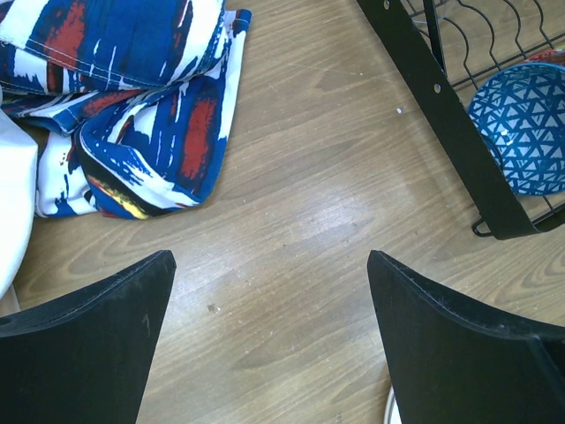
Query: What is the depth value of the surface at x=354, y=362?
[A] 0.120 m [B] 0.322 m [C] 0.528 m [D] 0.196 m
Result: B
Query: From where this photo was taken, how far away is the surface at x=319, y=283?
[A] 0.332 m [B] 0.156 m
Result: A
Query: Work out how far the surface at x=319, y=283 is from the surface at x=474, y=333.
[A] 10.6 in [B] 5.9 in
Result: A
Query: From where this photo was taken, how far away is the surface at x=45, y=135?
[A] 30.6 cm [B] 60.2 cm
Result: A
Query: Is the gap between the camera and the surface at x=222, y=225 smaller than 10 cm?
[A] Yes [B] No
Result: B
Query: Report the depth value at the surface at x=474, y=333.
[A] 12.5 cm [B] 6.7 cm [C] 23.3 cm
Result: B
